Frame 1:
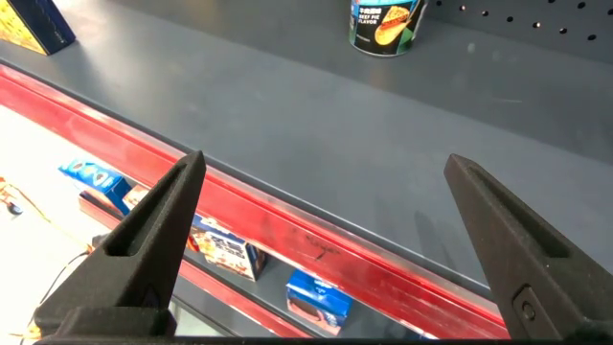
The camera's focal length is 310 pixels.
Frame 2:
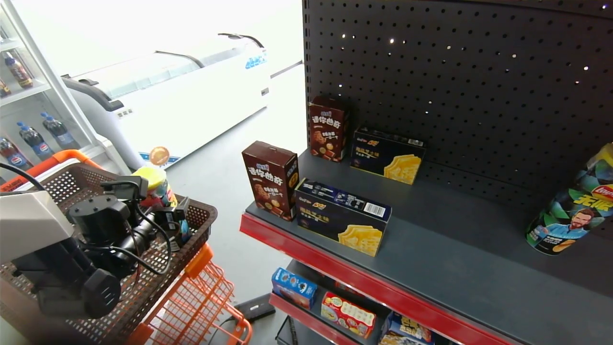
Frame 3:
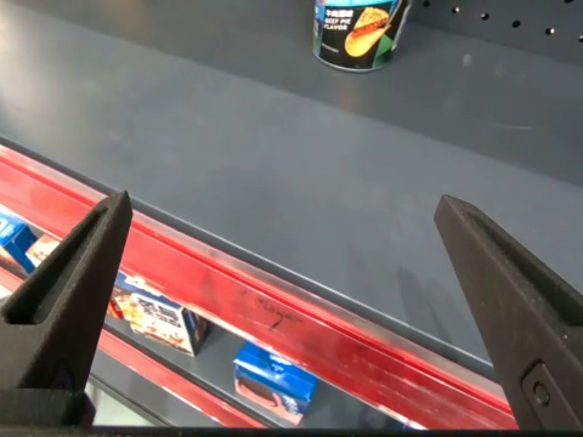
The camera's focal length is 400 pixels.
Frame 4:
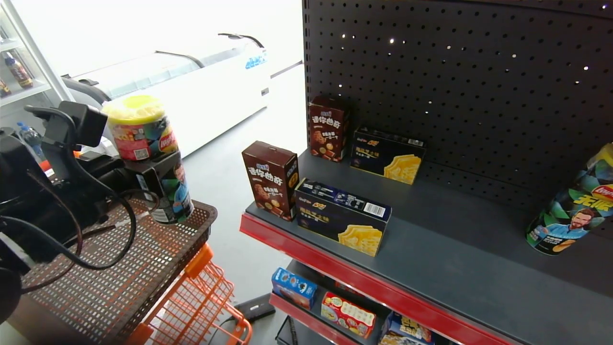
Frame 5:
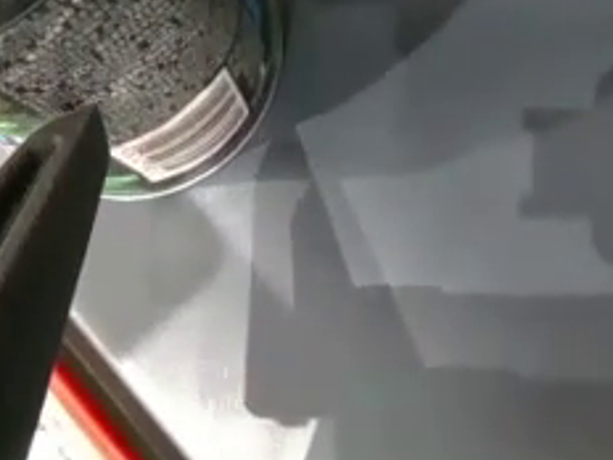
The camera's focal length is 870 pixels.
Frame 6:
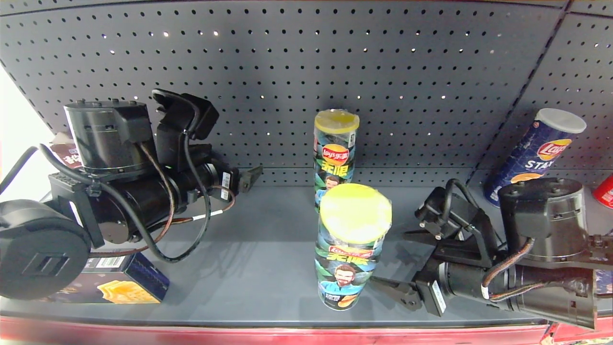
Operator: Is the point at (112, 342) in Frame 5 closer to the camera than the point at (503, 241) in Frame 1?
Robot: No.
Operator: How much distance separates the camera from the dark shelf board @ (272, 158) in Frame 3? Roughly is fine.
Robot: 26 centimetres.
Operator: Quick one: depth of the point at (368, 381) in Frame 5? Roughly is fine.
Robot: 19 centimetres.
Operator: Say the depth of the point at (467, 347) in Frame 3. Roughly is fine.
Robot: 20 centimetres.
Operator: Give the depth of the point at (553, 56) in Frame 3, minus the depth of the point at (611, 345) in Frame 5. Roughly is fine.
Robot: 18 centimetres.
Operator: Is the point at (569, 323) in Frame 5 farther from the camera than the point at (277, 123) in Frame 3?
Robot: No.
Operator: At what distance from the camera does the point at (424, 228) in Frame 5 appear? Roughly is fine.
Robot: 19 centimetres.
